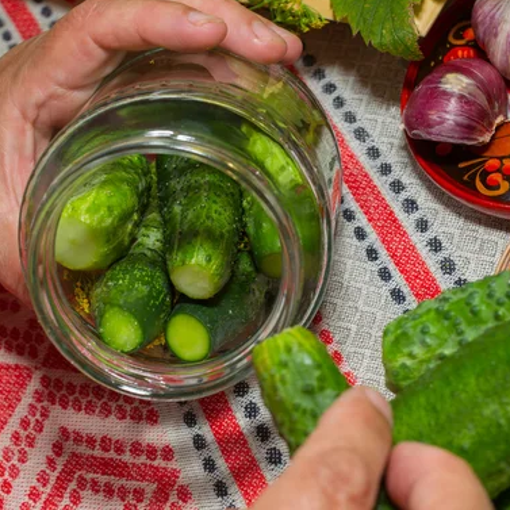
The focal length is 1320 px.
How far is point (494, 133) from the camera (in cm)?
44.9
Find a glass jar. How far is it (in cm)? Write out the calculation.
Pixel: (218, 142)
Opposite edges: (83, 369), (272, 66)
Span in the image = √((272 − 83)² + (369 − 66)²) = 357 px
Real span ≈ 10.1 cm
Depth = focal length × real span / span in the image = 1320 × 10.1 / 357 = 37.3 cm
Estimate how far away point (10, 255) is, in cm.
41.4
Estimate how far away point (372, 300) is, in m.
0.447
